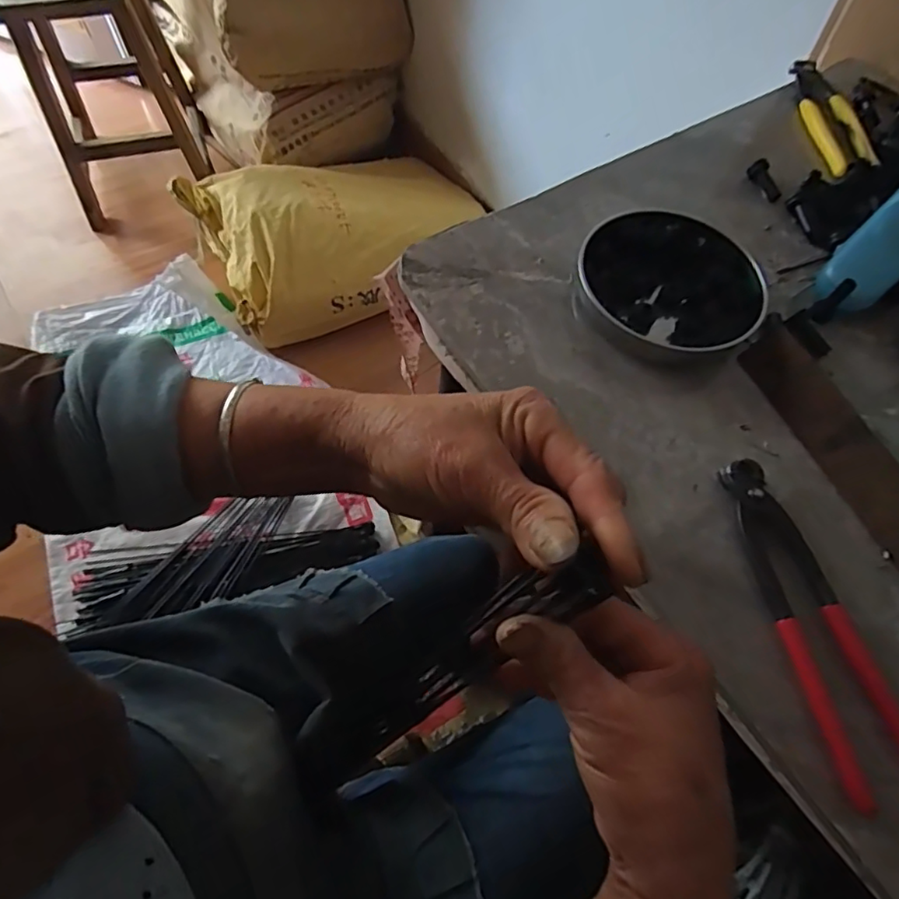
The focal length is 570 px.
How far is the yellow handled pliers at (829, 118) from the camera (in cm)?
56.5
